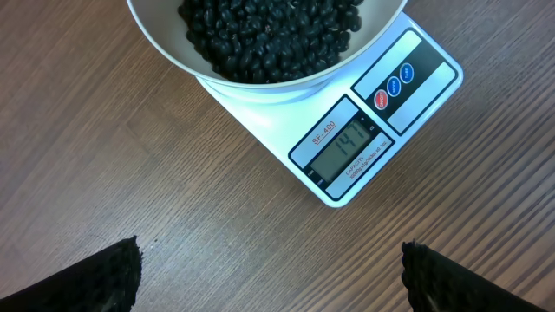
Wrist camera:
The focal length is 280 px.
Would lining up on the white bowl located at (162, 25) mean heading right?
No
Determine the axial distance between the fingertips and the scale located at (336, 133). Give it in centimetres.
13.8 centimetres
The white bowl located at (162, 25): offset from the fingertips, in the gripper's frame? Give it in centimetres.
Left 7.4 centimetres, up 6.9 centimetres, forward 12.6 centimetres
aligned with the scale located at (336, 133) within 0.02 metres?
No
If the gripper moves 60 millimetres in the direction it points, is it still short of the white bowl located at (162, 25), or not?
Yes
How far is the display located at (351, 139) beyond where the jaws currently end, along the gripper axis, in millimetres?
135 millimetres
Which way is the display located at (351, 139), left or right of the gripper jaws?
Right
